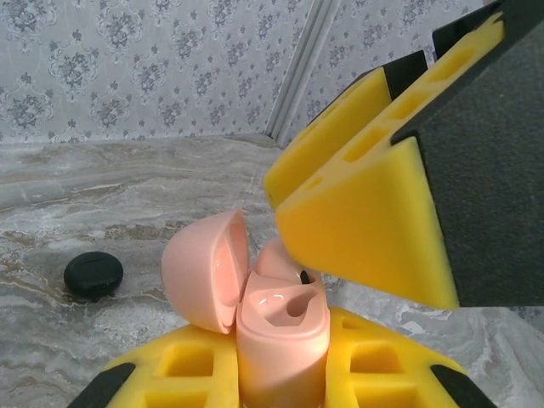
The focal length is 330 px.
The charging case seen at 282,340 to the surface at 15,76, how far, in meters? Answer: ~0.529 m
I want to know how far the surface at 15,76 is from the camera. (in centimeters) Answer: ~42.4 cm
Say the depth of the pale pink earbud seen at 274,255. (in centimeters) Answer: ~8.9 cm
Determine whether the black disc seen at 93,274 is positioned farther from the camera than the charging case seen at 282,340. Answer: Yes
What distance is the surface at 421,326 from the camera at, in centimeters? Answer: ~44.0 cm
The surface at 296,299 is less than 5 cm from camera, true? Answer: No
